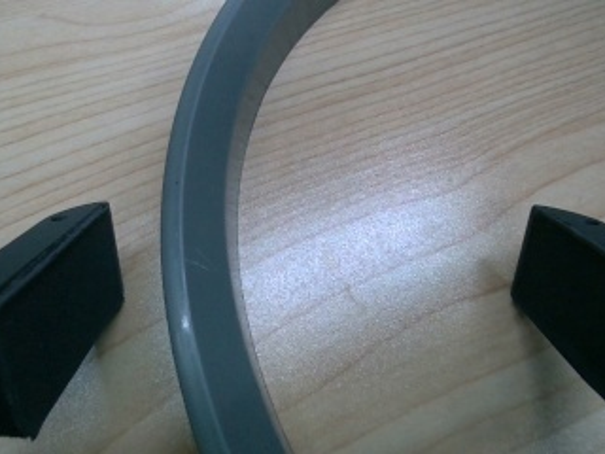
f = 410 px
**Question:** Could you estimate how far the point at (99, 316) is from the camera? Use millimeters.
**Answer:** Approximately 76 millimeters.

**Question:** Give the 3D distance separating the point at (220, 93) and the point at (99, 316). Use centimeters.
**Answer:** 5.4 centimeters or so.

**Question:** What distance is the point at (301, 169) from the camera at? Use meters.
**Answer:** It's 0.109 meters away.

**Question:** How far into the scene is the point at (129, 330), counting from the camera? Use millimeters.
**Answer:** It's 91 millimeters away.

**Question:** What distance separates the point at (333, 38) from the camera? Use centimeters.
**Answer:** 12.8 centimeters, roughly.

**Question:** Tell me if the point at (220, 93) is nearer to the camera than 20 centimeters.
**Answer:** yep

